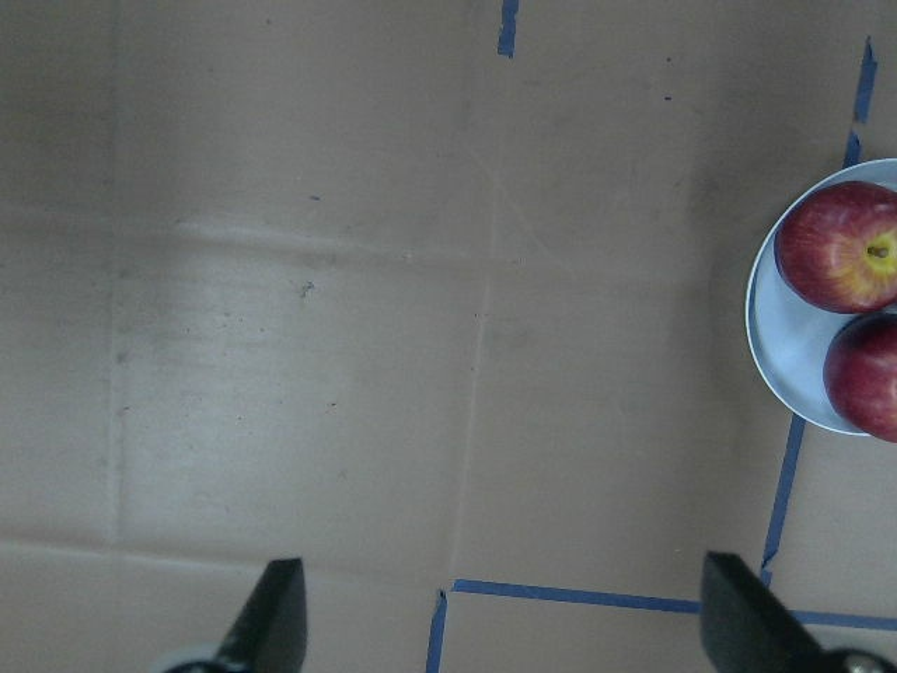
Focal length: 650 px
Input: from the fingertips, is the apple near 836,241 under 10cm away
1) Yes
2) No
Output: 2)
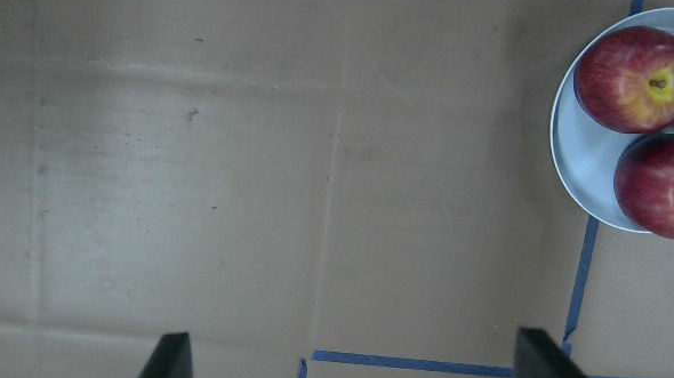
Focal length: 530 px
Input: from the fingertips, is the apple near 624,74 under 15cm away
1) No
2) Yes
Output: 1)
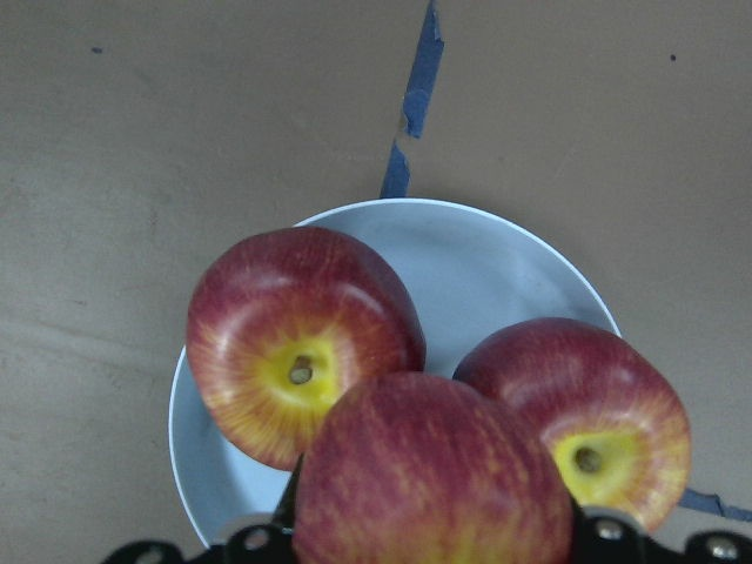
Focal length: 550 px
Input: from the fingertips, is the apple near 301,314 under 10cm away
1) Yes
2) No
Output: 1)
